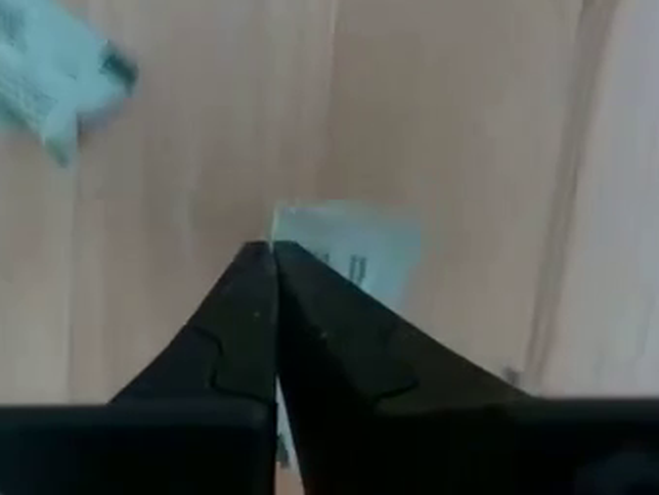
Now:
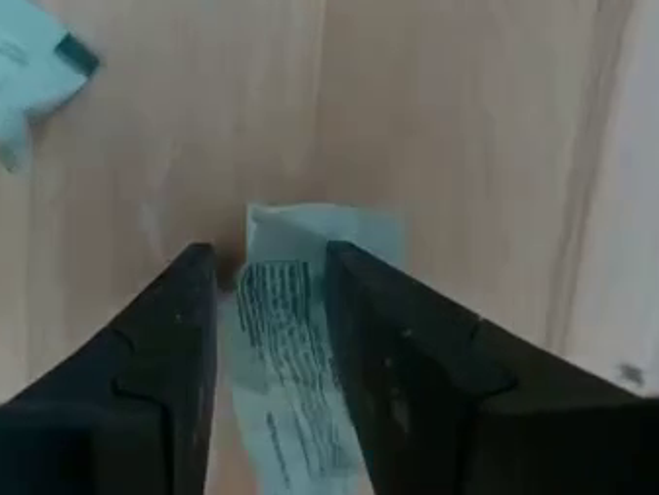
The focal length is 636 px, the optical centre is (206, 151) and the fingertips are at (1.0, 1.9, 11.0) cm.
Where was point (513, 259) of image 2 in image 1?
[504, 252]
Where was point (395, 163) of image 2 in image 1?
[399, 165]
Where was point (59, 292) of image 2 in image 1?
[99, 283]
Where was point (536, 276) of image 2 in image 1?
[526, 269]
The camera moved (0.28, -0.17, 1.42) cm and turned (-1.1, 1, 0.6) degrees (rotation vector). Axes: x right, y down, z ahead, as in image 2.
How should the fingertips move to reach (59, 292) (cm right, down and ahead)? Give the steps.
Match in image 1: (99, 283)
Lens distortion: small
Corrected for the turn = (99, 283) rotated by (1.1, -1, -0.6) degrees = (89, 272)
Disparity in x = 89 - 59 = 30 px
Pixels from centre = 89 - 206 = -117 px
Depth = (focal length · move right - pixels from centre · move ahead) / disparity = (636 · 0.28 - (-117) · 1.42) / 30 = (178.08 - (-166.14)) / 30 = 344.22 / 30 = 11.5 cm
Right of the camera = (x - centre x) · depth / focal length = (59 - 206) · 11.5 / 636 = -2.7 cm
Down from the camera = (y - centre y) · depth / focal length = (292 - 151) · 11.5 / 636 = 2.5 cm
From the fingertips = (right, down, depth) - fingertips = (-2.7, 2.5, 11.5) - (1.0, 1.9, 11.0) = (-3.7, 0.6, 0.5) cm
Between the fingers? maybe
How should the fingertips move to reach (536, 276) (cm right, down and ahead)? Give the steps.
Match in image 1: (526, 269)
Lens distortion: small
Corrected for the turn = (526, 269) rotated by (1.1, -1, -0.6) degrees = (512, 252)
Disparity in x = 512 - 536 = -24 px
Pixels from centre = 512 - 206 = 306 px
Depth = (focal length · move right - pixels from centre · move ahead) / disparity = (636 · 0.28 - 306 · 1.42) / (-24) = (178.08 - 434.52) / (-24) = -256.44 / (-24) = 10.7 cm
Right of the camera = (x - centre x) · depth / focal length = (536 - 206) · 10.7 / 636 = 5.6 cm
Down from the camera = (y - centre y) · depth / focal length = (276 - 151) · 10.7 / 636 = 2.1 cm
From the fingertips = (right, down, depth) - fingertips = (5.6, 2.1, 10.7) - (1.0, 1.9, 11.0) = (4.6, 0.2, -0.3) cm
Between the fingers? maybe
